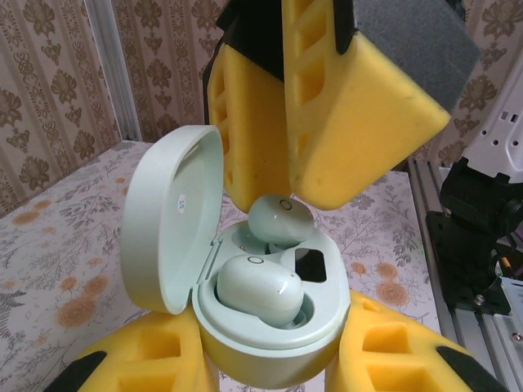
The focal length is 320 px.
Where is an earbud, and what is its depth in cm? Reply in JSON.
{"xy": [255, 286], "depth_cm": 7.1}
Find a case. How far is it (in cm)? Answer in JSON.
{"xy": [175, 253], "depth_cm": 8.4}
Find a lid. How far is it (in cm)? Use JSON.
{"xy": [157, 232], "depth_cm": 5.7}
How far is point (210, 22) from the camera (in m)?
0.69
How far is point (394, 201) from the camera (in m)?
0.59
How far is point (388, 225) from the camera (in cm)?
53.1
